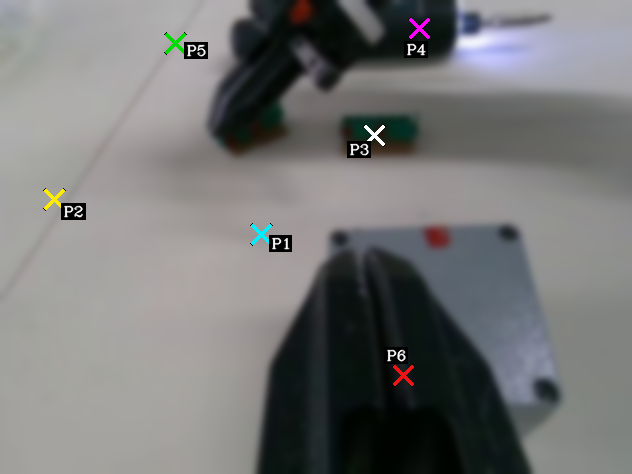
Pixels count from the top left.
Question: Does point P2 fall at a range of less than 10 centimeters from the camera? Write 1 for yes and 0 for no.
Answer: 0

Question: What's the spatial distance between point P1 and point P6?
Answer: about 21.4 centimeters

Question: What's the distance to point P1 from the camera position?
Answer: about 26.9 centimeters

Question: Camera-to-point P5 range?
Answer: about 40.9 centimeters

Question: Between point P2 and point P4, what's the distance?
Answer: about 28.2 centimeters

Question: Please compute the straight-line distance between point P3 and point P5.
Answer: about 23.0 centimeters

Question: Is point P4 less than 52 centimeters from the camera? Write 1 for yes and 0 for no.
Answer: 1

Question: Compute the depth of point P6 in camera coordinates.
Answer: about 6.1 centimeters

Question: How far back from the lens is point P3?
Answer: about 29.2 centimeters

